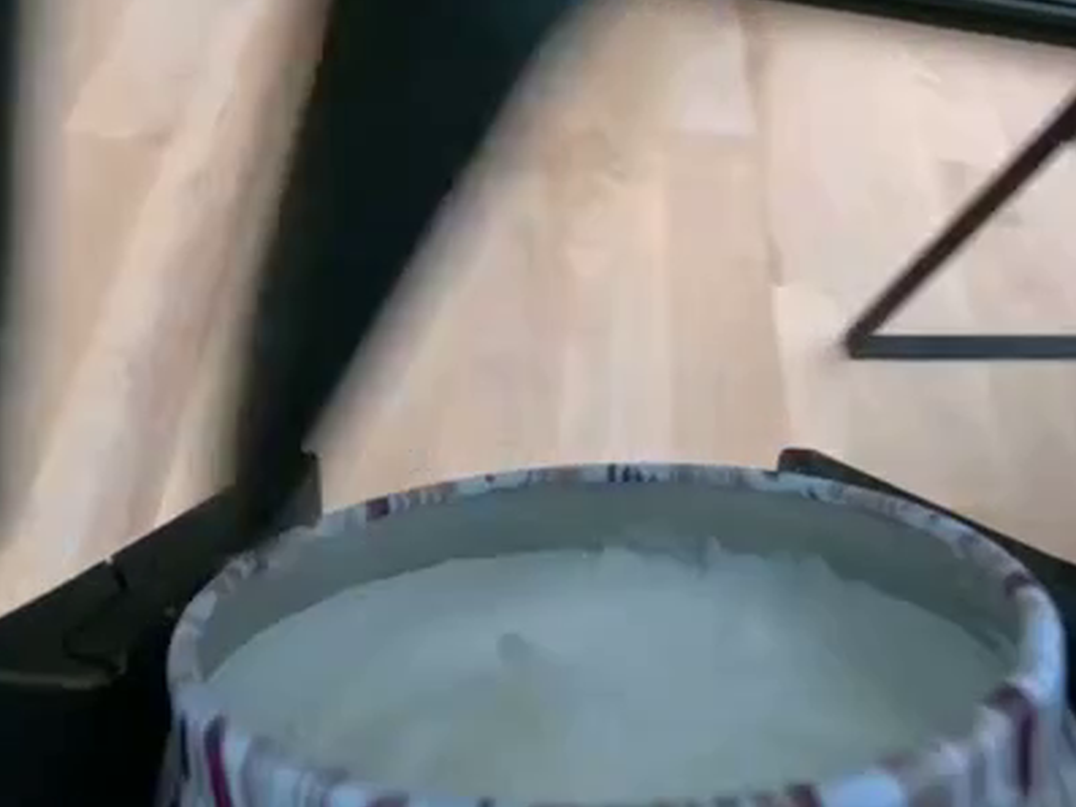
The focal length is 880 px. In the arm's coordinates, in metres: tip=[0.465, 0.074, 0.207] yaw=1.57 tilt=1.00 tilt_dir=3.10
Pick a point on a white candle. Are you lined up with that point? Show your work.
White candle: pixel (616, 643)
Spot straight below the gripper: (445, 780)
Gap right in the image ≈ 0.002 m
Gap up in the image ≈ -0.026 m (as if seen from straight overhead; perspective puts the point's pixel above the landing spot)
Image right, in the arm's axes = (cos(yaw), sin(yaw)) = (cos(1.57), sin(1.57)) = (0.001, 1.000)
Image up, in the arm's axes = (-sin(yaw), cos(yaw)) = (-1.000, 0.001)
Move = gap right × image right + gap up × image up = 0.002 × (0.001, 1.000) + (-0.026) × (-1.000, 0.001) = (0.026, 0.002) m
Target = tip + move = (0.465, 0.074) + (0.026, 0.002) = (0.491, 0.076) m
Distance to move = √(0.026² + 0.002²) = 0.026 m
Lined up (within 0.02 m)? 0.026 ≥ 0.02, so no
